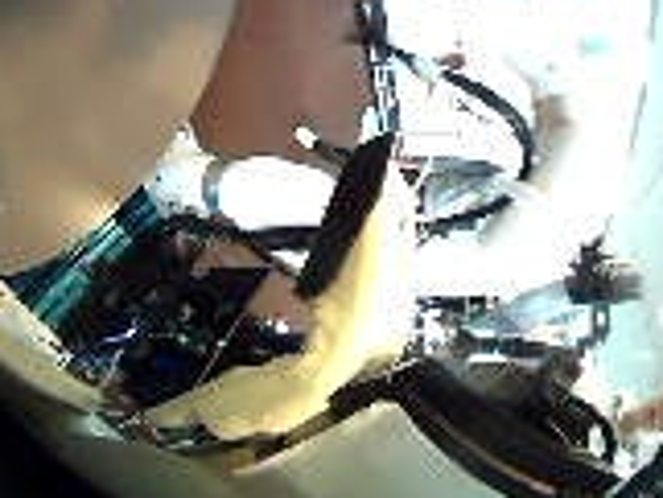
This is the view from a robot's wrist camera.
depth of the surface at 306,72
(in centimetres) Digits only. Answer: 198
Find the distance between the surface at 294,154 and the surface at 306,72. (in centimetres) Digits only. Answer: 58
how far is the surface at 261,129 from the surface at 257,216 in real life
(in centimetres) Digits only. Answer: 145
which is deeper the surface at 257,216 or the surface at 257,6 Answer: surface at 257,6
